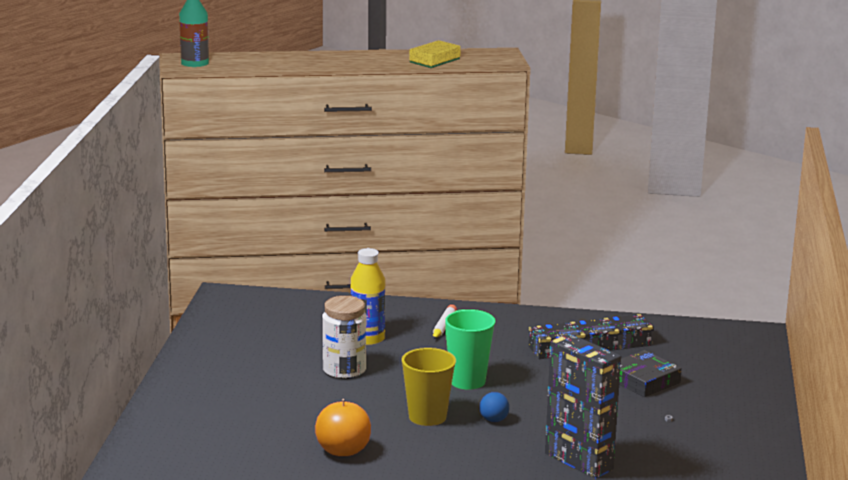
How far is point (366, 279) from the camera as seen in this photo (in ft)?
9.036

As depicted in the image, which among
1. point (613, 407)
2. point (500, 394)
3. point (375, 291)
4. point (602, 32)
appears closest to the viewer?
point (613, 407)

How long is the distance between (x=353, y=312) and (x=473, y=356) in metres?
0.189

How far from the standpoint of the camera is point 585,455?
2.421 metres

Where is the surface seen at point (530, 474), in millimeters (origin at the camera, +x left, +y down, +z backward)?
(-145, 320, -2426)

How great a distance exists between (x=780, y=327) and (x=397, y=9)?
165.67 inches

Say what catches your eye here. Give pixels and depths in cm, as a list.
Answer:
- jar (344, 337): 264.8 cm
- ball (494, 407): 253.8 cm

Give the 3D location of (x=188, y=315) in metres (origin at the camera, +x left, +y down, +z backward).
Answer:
(0.381, 0.122, -2.879)

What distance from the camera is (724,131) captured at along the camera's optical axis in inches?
242.06

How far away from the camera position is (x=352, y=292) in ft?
9.100

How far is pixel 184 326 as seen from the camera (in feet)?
9.320

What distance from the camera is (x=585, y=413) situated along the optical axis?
7.873 ft

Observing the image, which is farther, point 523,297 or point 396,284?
point 523,297

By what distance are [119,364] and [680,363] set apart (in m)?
0.870

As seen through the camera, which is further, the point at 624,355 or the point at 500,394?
the point at 624,355

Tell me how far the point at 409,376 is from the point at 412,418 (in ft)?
0.235

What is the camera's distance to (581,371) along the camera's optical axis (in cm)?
238.5

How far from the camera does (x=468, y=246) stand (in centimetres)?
444.5
